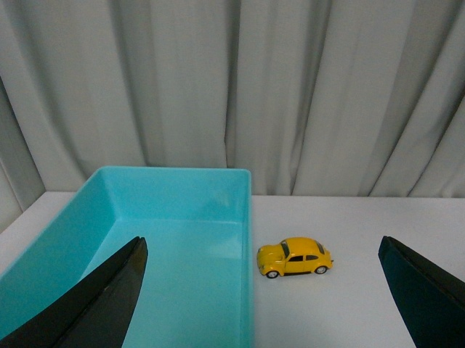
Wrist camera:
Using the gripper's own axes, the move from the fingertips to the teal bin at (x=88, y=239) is 21.6 cm left, 21.5 cm down and 23.8 cm forward.
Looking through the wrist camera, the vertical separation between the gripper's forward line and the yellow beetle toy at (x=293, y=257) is 21.5 cm down.
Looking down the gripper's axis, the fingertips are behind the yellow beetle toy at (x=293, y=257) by 20.4 cm.
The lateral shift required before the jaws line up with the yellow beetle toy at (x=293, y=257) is 7.4 cm right.
